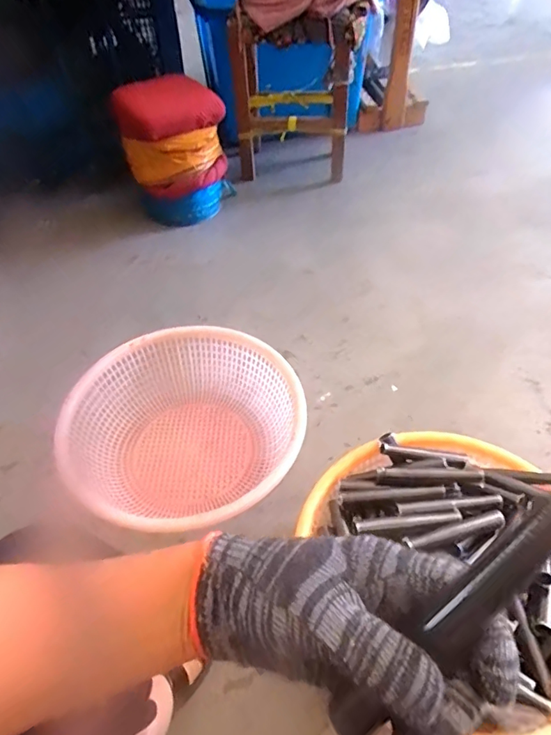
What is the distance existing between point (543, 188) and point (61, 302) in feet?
4.680

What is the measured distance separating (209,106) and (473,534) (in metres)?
1.114

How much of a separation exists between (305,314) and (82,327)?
51.6 cm

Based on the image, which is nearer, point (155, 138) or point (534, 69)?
point (155, 138)

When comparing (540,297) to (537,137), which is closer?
(540,297)

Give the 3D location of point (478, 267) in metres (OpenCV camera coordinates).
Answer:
(0.510, -0.251, 1.236)

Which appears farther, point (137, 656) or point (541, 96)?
point (541, 96)

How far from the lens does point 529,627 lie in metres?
0.594

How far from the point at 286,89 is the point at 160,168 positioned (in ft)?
1.742

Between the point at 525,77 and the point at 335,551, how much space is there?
2333mm

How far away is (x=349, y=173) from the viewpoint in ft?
4.956

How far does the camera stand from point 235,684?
0.672 m

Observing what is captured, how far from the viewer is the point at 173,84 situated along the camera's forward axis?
115.8 centimetres

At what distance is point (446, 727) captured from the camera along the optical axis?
19.2cm

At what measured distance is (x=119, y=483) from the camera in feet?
2.908

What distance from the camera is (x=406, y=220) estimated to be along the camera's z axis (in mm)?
1379

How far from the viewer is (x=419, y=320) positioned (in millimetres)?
1100

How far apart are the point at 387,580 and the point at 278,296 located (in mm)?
1010

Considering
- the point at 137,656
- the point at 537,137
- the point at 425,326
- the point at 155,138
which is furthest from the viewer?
the point at 537,137

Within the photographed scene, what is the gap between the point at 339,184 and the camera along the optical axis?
1475 mm

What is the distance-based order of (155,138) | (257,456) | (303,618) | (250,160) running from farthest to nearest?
(250,160)
(155,138)
(257,456)
(303,618)

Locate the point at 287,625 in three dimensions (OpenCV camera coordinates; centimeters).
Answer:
(0.5, 11.0, 21.0)

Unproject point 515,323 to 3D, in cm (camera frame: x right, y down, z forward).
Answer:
(53.7, -9.9, 110.1)
